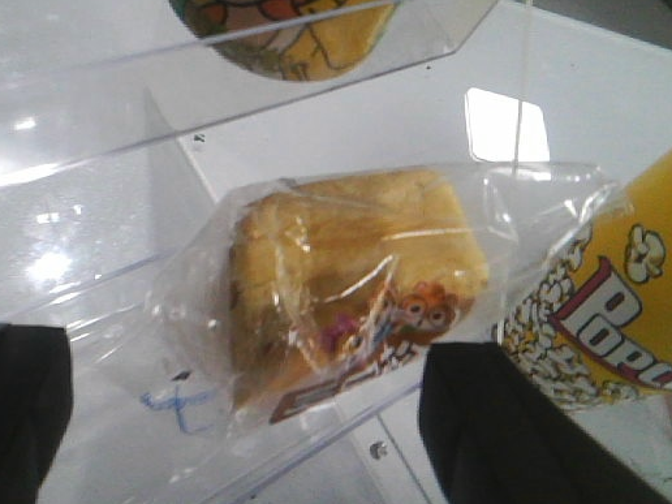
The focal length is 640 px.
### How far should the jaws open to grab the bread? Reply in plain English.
In reality, the bread is 7.0 cm wide.

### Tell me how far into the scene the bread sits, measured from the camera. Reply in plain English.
The range from the camera to the bread is 16.4 cm.

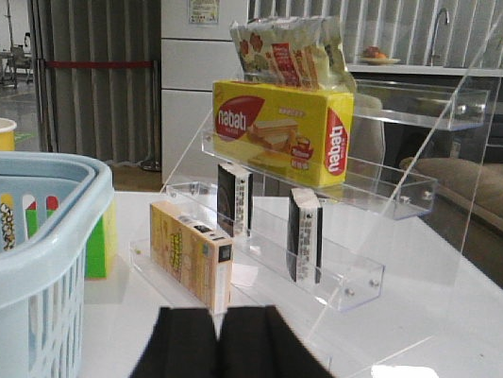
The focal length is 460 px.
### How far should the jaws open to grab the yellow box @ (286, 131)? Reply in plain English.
In reality, the yellow box @ (286, 131) is 9.2 cm wide.

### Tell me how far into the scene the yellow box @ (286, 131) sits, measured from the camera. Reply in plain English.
The range from the camera to the yellow box @ (286, 131) is 48.8 cm.

